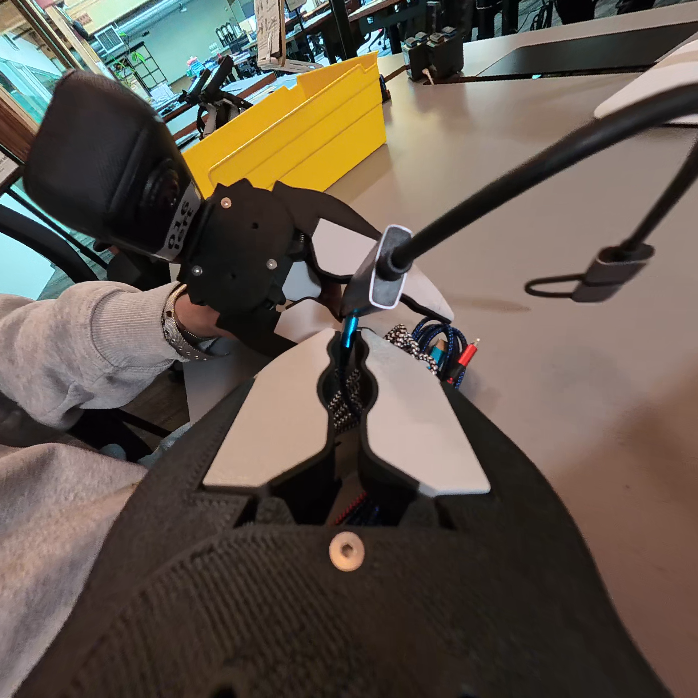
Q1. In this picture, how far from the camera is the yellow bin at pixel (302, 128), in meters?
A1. Approx. 0.366 meters

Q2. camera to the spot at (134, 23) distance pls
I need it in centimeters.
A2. Approx. 437.1 centimeters

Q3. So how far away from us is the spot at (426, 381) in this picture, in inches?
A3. Approx. 3.8 inches

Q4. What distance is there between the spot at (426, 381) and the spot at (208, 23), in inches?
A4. Approx. 278.8 inches

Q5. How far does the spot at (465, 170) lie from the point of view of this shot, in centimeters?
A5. Approx. 32.9 centimeters

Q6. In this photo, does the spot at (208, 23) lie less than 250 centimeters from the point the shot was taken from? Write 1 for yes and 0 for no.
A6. 0

